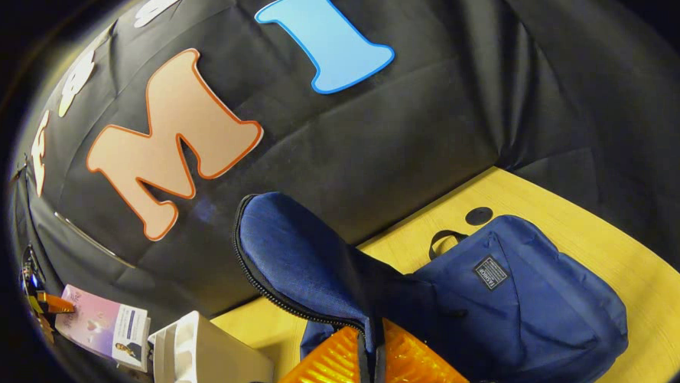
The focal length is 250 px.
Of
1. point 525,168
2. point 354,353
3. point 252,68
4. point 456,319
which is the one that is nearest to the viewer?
point 354,353

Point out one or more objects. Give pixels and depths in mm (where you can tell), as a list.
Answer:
- pink book (95,324)
- yellow table (643,283)
- bookshelf (203,367): 228 mm
- blue schoolbag (536,304)

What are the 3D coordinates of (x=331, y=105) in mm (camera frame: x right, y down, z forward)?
(-20, -184, 435)

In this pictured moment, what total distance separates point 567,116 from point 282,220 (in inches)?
28.62

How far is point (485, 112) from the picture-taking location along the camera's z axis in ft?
1.493

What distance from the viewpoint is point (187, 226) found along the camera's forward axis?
18.40 inches

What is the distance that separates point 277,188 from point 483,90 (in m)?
0.499

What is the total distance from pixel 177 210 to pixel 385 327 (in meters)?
0.503

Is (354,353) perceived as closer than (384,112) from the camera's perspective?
Yes

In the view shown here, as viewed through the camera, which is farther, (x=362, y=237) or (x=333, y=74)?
(x=362, y=237)

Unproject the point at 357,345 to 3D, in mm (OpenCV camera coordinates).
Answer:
(6, 81, 93)

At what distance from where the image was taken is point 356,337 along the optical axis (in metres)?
0.102

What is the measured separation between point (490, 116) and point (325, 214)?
17.87 inches

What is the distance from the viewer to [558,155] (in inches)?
17.99

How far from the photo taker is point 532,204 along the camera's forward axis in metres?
0.369

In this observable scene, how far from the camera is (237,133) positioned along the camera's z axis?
0.425 m

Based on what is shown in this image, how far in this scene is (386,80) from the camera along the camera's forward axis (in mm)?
422

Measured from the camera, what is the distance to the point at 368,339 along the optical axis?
0.096 meters
